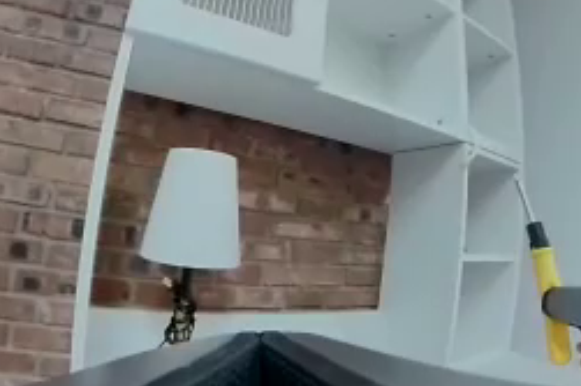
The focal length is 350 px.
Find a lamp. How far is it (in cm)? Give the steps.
Position in the image: (190, 234)
Endpoints: (142, 246), (239, 246)
Apparent size = 239 - 142 = 97 px
Actual size ≈ 14.5 cm
Distance from the camera = focal length × actual size / apparent size = 350 × 14.5 / 97 = 52.3 cm
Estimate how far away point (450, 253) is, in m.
0.692
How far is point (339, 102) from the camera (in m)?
0.596
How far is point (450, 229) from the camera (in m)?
0.704
